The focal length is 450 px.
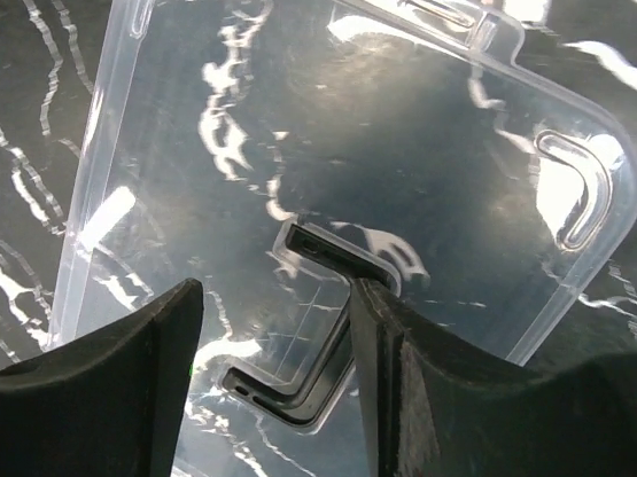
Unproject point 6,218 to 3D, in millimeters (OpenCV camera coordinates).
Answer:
(-149, -10, 208)

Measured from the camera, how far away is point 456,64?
5.47 inches

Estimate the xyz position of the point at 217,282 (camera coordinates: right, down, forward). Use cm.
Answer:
(-4.2, 1.8, 18.8)

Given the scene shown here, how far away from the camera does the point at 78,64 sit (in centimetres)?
17.2

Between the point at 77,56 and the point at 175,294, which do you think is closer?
the point at 175,294

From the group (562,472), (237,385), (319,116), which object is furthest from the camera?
(237,385)

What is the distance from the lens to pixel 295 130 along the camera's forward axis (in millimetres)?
158

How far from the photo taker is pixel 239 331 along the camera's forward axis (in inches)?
7.62

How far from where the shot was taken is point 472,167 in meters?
0.148

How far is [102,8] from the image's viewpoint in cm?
16.2

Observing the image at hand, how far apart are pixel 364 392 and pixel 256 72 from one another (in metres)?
0.110

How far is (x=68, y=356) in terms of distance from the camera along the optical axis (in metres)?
0.079

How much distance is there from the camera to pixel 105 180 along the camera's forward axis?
18.6 centimetres

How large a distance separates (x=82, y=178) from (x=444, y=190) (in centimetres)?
14.8

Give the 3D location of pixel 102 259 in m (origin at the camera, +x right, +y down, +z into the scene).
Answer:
(-0.098, 0.010, 0.201)

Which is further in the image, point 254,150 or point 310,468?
point 310,468

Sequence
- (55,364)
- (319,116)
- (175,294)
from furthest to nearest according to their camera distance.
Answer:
(319,116) → (175,294) → (55,364)

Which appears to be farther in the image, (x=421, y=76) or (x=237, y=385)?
(x=237, y=385)

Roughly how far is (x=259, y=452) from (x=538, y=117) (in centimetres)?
18.4

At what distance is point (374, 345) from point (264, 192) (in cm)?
7.9

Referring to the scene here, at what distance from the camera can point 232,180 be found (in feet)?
0.561

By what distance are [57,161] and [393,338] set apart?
16.8cm

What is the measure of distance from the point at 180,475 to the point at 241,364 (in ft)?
0.286
